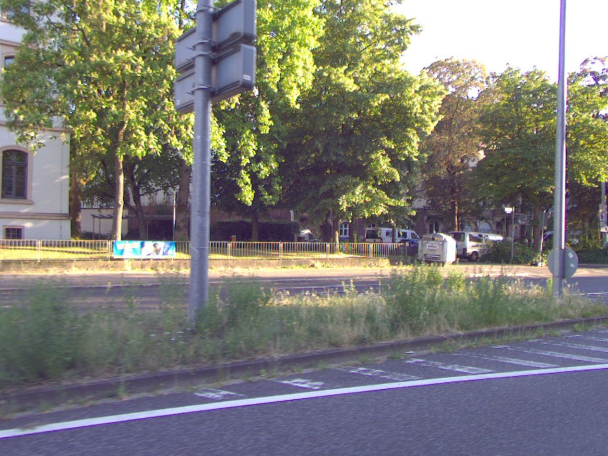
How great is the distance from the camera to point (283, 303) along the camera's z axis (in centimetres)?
668

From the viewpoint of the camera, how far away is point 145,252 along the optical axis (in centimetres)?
1967

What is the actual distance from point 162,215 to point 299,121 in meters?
23.5

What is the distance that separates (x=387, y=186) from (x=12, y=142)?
1829cm

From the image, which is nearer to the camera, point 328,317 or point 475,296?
point 328,317

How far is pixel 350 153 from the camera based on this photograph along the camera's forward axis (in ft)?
85.6

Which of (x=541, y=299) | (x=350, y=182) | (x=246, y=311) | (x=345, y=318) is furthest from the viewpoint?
(x=350, y=182)

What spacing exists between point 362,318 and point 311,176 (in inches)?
783

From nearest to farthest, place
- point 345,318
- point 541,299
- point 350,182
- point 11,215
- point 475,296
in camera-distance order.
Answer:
point 345,318 < point 475,296 < point 541,299 < point 11,215 < point 350,182

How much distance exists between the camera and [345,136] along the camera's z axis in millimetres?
26469

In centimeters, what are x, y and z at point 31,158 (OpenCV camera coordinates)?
(-1266, -313, 2247)

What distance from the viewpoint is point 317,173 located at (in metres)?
27.1

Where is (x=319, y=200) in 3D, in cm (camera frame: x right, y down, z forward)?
(72, -133, 2562)

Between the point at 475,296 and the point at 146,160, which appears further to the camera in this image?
the point at 146,160

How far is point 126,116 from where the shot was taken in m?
16.9

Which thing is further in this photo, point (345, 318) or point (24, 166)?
point (24, 166)

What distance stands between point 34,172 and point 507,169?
2580cm

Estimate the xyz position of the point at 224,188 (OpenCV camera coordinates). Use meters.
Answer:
(-4.67, -2.24, 29.48)

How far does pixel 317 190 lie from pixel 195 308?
2069 cm

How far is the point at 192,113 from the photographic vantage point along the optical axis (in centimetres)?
634

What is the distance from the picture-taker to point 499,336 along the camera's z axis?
741 cm

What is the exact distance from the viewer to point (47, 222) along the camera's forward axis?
22.8 m

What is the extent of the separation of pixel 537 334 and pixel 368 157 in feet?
62.3
